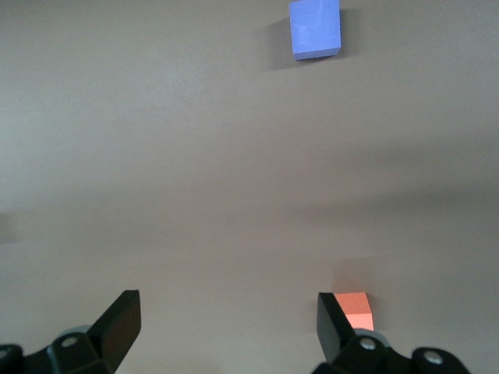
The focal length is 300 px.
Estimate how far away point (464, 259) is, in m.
0.477
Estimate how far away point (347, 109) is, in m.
0.447
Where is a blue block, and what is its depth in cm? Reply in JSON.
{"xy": [314, 19], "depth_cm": 37.1}
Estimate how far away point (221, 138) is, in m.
0.490
